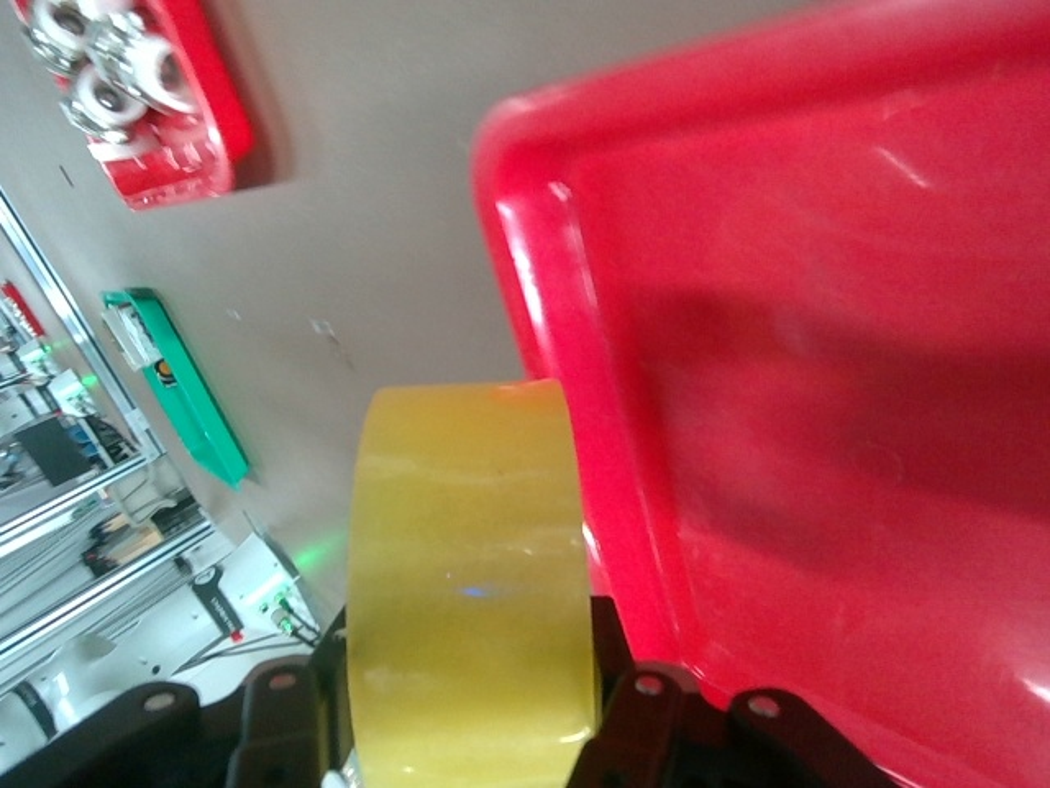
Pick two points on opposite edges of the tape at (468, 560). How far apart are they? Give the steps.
Physical size ≈ 5.0 cm
Opposite edges: (347, 592), (588, 583)
Size in pixels = sqrt((588 - 347)^2 + (592 - 583)^2) = 241 px
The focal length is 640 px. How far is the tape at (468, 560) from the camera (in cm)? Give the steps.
Distance = focal length * physical size / size in pixels = 640 * 5.0 / 241 = 13.3 cm
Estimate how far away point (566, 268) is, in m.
0.26
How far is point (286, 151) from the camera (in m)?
0.40
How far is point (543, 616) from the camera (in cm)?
12.8
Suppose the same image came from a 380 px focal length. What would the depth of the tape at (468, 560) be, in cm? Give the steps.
Distance = focal length * physical size / size in pixels = 380 * 5.0 / 241 = 7.9 cm
